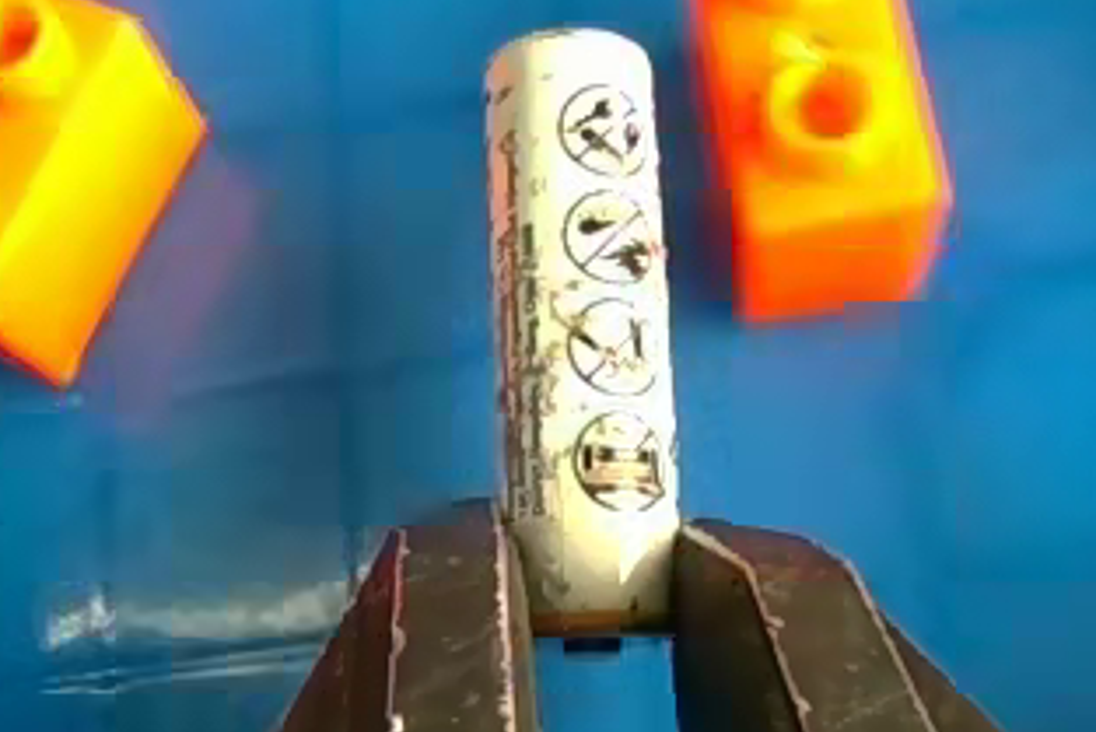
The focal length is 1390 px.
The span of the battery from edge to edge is 1.4 cm.
